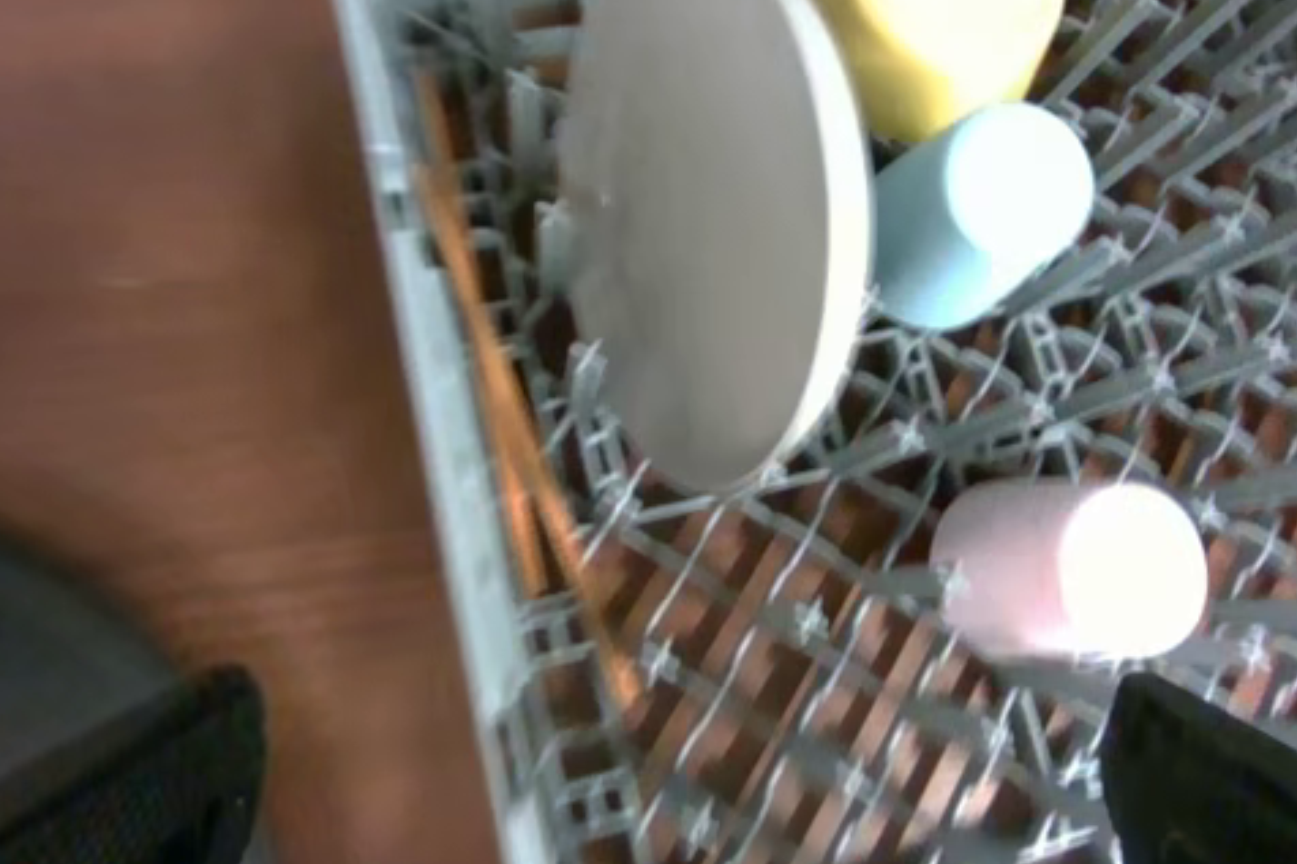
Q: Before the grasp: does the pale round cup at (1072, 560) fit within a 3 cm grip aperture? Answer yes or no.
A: no
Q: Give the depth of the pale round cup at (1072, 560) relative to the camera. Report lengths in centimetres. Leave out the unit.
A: 30.3
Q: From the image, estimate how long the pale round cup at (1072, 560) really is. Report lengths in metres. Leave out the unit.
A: 0.091
